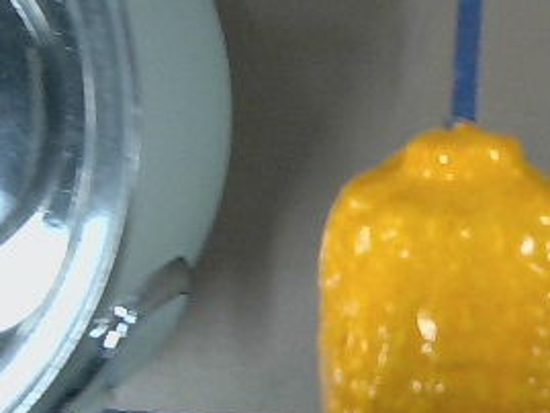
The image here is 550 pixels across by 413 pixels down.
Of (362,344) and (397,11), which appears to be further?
(397,11)

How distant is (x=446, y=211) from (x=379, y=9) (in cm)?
23.9

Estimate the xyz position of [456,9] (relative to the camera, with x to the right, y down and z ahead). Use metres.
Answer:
(0.072, -0.078, 0.369)

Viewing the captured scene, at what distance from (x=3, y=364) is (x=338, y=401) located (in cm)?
14.7

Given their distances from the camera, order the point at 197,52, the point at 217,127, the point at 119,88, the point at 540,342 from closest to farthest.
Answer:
the point at 540,342
the point at 119,88
the point at 197,52
the point at 217,127

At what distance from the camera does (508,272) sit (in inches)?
5.64

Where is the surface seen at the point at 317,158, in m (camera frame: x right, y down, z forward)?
(0.017, -0.019, 0.385)

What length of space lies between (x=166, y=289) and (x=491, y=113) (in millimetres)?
147

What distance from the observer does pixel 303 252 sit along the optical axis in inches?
15.39

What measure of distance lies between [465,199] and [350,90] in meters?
0.232

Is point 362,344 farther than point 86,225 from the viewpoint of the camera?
No

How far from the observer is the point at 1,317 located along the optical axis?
0.351 m

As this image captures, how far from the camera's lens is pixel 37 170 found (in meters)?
0.360

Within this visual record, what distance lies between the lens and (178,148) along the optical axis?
0.963ft

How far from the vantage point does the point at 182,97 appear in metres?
0.295

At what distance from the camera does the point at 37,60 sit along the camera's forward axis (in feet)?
1.161

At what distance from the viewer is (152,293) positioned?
0.305m

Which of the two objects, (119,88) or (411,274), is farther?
(119,88)

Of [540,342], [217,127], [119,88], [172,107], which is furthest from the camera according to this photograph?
[217,127]

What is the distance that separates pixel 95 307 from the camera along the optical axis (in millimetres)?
265

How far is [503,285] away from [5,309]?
24.8 cm

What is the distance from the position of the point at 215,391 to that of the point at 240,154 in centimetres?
9.9

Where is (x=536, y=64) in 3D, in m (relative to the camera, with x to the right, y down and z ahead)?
(0.104, -0.056, 0.367)
